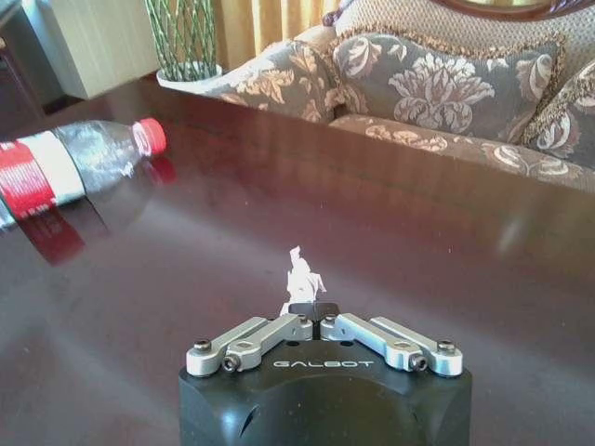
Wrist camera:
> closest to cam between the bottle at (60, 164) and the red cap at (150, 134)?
the bottle
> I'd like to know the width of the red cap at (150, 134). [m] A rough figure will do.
approx. 0.03 metres
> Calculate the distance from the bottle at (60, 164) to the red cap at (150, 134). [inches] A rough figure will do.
approx. 3 inches
